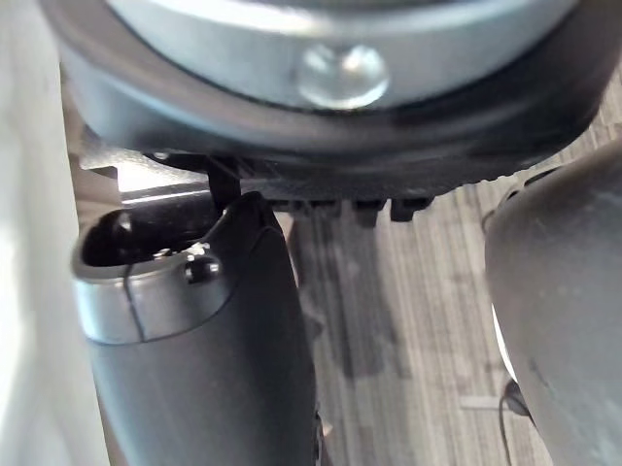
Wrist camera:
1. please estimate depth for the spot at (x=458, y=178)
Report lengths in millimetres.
69 mm
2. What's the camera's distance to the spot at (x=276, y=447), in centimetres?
6.5 cm
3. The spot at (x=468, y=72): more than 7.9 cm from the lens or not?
no
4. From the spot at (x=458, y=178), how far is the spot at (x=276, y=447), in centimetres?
7.4 cm
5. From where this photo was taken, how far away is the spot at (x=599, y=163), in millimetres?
108 mm
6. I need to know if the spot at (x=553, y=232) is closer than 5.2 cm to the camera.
no
